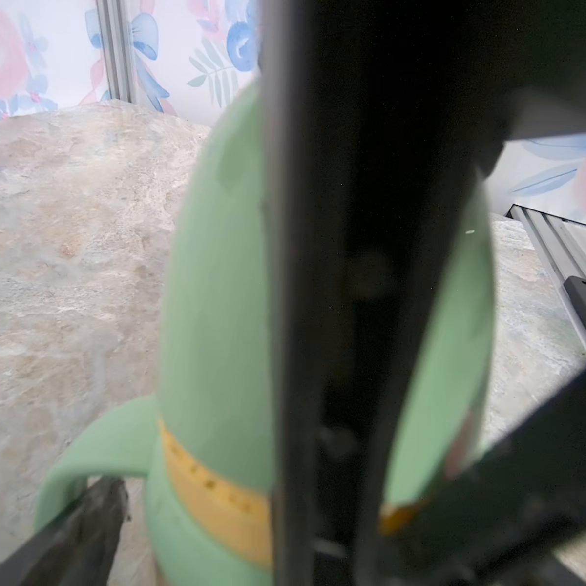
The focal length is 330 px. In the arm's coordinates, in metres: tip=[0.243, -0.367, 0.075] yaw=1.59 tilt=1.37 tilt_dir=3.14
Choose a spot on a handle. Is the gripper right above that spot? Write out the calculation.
Handle: at (104, 456)
Going straight down, the gripper lands at: (264, 559)
Gap right in the picture ~ -0.041 m
Gap up in the picture ~ -0.008 m (as if seen from straight overhead; perspective puts the point's pixel above the landing spot)
Picture right, in the arm's axes = (cos(yaw), sin(yaw)) = (cos(1.59), sin(1.59)) = (-0.019, 1.000)
Picture up, in the arm's axes = (-sin(yaw), cos(yaw)) = (-1.000, -0.019)
Move = gap right * picture right + gap up * picture up = -0.041 * (-0.019, 1.000) + (-0.008) * (-1.000, -0.019) = (0.009, -0.041) m
New position = tip + move = (0.243, -0.367) + (0.009, -0.041) = (0.252, -0.408) m
Length of the move = sqrt(0.009**2 + (-0.041)**2) = 0.042 m
Lined up (within 0.02 m)? 0.042 >= 0.02, so no
